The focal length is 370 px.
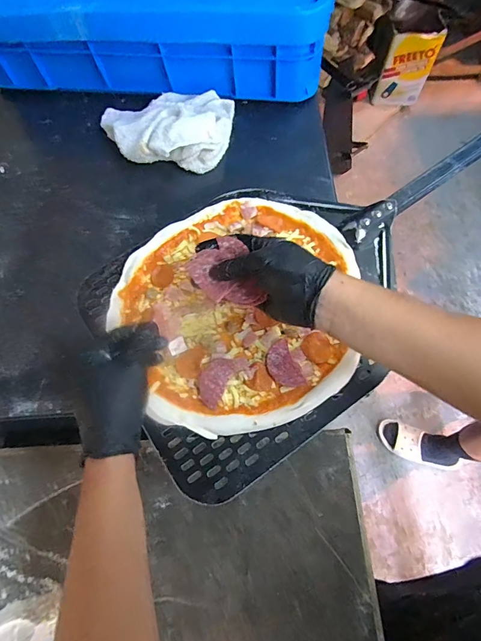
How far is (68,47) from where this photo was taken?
1.962ft

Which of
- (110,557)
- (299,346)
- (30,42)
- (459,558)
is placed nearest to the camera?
(110,557)

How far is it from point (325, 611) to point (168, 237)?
0.54 m

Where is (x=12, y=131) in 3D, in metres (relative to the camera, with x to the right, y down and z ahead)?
(-0.406, -0.336, 0.663)

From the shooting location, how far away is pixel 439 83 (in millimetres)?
1852

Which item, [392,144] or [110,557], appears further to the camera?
[392,144]

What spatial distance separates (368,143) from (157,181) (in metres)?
1.60

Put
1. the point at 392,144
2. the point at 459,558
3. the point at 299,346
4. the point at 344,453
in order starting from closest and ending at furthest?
the point at 299,346, the point at 344,453, the point at 459,558, the point at 392,144

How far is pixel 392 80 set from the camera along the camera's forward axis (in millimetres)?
1842

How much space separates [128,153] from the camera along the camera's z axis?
0.58 meters

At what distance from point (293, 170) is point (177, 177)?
185 mm

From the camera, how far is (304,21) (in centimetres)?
51.6

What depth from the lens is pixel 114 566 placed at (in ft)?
0.98

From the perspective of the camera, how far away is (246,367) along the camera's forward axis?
0.45 meters

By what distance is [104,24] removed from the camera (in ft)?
1.86

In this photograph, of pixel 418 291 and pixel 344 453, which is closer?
pixel 344 453

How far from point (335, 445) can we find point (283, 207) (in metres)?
0.36

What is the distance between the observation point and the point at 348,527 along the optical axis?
50.9 cm

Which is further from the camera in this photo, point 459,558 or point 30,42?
point 459,558

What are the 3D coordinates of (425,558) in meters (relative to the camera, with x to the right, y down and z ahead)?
(0.646, 0.828, 1.294)

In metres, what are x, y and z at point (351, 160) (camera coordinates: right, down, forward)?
(0.557, -0.801, 1.866)

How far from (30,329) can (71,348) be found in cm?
6.8

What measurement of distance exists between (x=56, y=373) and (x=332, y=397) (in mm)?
349
